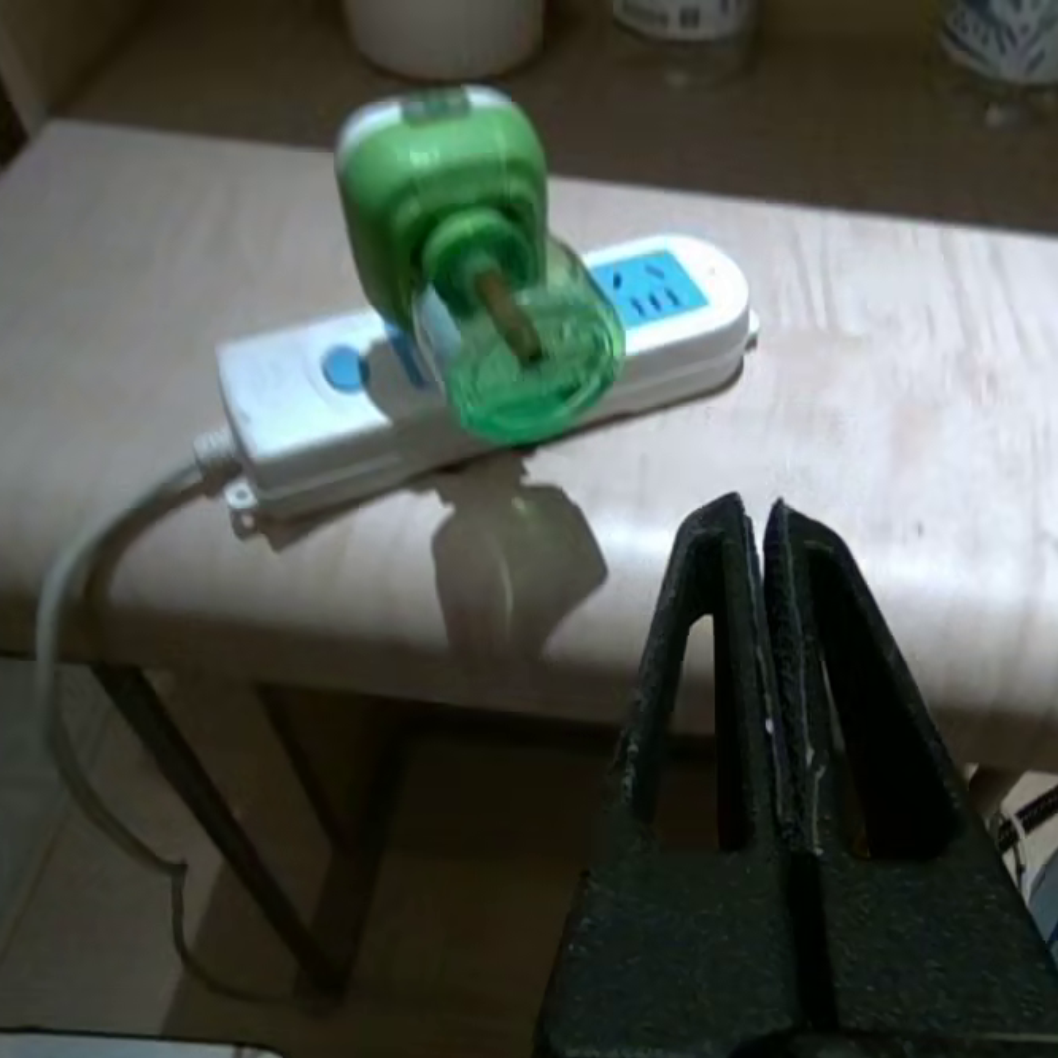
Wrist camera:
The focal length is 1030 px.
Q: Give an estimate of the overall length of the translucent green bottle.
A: Approximately 8.8 centimetres
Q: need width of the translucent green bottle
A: Approximately 4.9 centimetres
